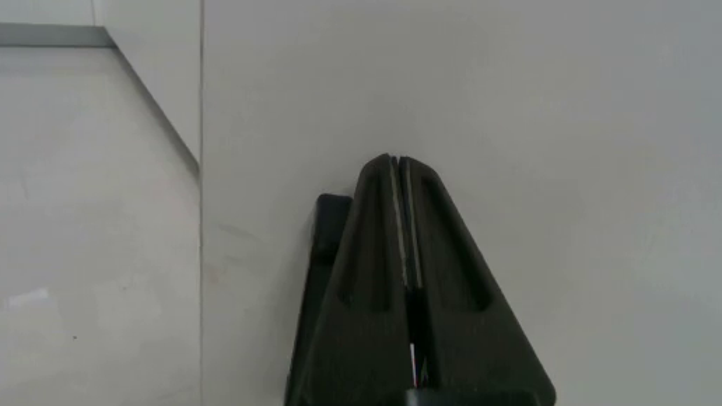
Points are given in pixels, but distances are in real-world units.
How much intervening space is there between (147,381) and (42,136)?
966 millimetres

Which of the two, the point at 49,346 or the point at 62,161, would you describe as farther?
the point at 62,161

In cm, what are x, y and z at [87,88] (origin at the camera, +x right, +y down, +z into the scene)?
(-103.6, -43.4, 170.3)

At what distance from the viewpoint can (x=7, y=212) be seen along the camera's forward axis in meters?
1.090

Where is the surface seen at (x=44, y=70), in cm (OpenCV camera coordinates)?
(-122.3, -51.2, 172.9)

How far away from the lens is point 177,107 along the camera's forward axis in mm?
1311

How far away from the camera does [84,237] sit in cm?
108.0

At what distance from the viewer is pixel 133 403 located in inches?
31.08

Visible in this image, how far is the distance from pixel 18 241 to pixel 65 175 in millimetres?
276

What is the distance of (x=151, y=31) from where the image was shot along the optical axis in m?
1.391

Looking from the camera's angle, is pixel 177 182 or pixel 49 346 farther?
pixel 177 182

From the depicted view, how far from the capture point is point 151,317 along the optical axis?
0.939m

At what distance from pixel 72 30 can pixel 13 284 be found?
4.057ft

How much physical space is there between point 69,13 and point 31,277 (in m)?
1.228

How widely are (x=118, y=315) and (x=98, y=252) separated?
205 millimetres

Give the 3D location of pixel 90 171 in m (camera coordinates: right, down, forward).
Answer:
(-0.769, -0.090, 1.289)

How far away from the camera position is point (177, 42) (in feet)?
3.970

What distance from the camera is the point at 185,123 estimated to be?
1.268m

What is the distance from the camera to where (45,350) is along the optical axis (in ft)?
2.732

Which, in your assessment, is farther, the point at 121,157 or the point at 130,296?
the point at 121,157

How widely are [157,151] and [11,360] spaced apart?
2.574 feet
